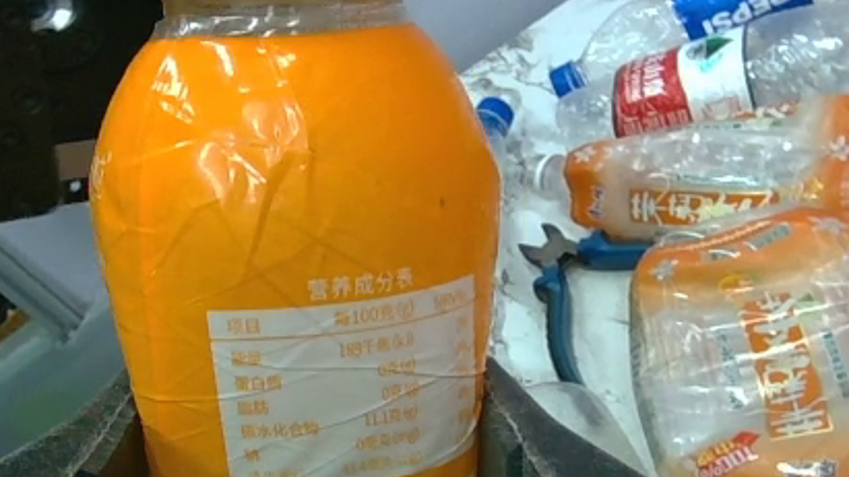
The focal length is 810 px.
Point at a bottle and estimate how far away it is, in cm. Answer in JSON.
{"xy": [300, 244], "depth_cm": 9.9}
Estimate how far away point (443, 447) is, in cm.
11.4
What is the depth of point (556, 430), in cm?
10.3
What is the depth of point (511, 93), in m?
0.689
